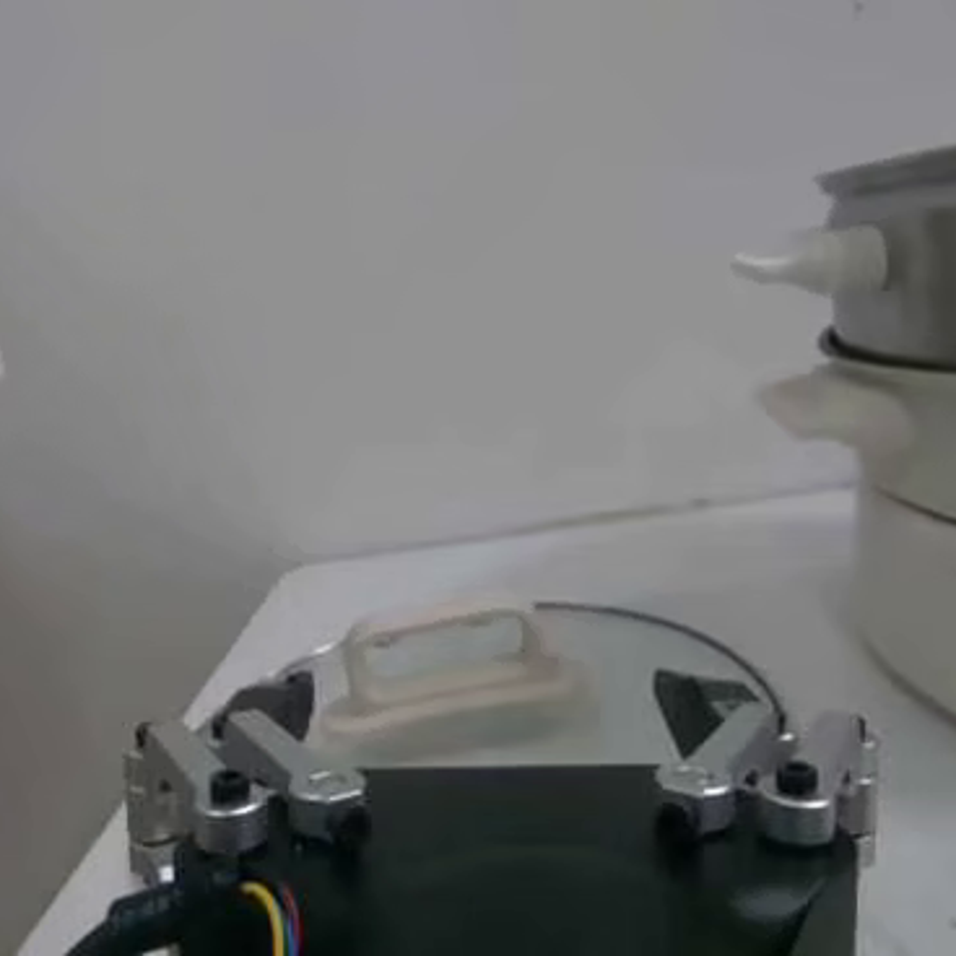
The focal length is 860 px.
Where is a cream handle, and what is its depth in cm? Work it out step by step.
Pixel: (824, 403)
Opposite edges: (829, 438), (846, 375)
Apparent span = √((846 - 829)² + (438 - 375)²) = 65 px
Actual span ≈ 2.7 cm
Depth = focal length × actual span / apparent span = 860 × 2.7 / 65 = 35.7 cm
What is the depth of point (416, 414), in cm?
64.9
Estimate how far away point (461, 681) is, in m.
0.385
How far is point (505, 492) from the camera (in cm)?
66.3
